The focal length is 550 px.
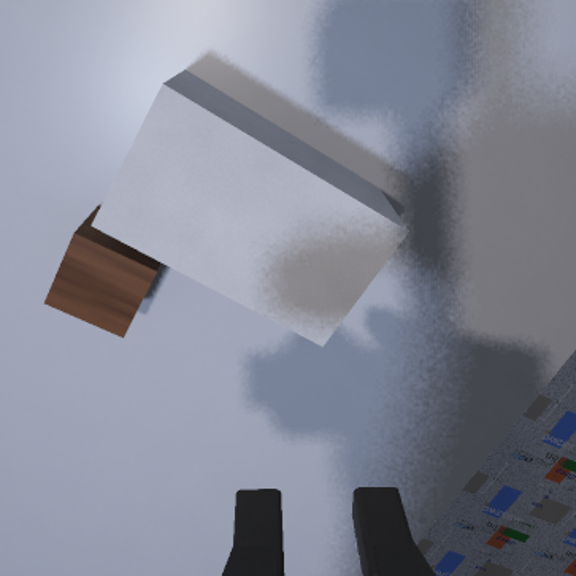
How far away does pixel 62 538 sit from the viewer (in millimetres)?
328

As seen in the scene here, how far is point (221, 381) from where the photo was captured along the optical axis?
0.929ft

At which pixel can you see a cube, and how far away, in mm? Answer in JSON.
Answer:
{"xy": [102, 280], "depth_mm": 218}

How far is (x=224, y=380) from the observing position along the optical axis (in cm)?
28.3

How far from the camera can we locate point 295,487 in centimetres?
31.7

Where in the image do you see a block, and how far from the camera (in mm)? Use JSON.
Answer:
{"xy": [249, 210], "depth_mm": 187}

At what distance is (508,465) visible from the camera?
1183 millimetres

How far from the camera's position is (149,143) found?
17.5cm

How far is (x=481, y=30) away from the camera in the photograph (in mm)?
215

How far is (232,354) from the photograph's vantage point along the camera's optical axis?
0.276 m

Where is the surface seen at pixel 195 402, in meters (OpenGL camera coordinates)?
(-0.048, -0.059, -0.288)

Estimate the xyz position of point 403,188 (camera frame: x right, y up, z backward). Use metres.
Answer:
(0.050, 0.044, -0.242)
